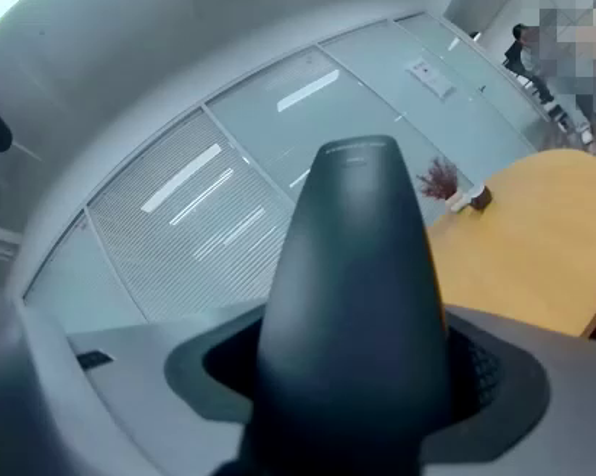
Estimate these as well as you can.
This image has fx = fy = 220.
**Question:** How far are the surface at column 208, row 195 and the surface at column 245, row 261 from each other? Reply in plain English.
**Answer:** Straight-line distance, the surface at column 208, row 195 to the surface at column 245, row 261: 0.43 m.

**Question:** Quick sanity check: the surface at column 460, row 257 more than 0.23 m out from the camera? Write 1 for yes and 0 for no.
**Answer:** 1

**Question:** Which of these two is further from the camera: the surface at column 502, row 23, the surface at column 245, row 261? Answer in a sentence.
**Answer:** Looking at the surface at column 502, row 23 and the surface at column 245, row 261, the one further back is the surface at column 502, row 23.

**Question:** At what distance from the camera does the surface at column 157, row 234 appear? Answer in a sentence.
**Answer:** Relative to the camera, the surface at column 157, row 234 sits at a depth of 1.20 m.

